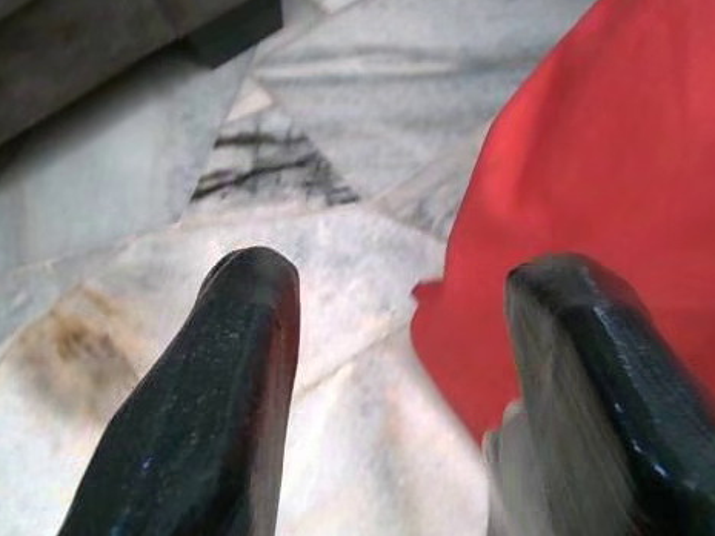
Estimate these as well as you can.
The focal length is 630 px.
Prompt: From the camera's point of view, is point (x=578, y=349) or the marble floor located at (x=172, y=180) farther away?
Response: marble floor located at (x=172, y=180)

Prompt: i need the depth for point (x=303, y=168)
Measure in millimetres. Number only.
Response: 731

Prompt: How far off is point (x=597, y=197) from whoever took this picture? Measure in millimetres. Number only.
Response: 345

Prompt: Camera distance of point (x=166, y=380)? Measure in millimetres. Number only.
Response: 65

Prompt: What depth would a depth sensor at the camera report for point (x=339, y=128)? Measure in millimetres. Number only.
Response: 750

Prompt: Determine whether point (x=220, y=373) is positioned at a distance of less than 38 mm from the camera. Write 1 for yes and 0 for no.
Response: 0

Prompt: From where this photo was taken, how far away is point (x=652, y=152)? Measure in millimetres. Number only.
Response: 316

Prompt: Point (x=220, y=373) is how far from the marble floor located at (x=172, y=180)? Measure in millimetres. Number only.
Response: 734

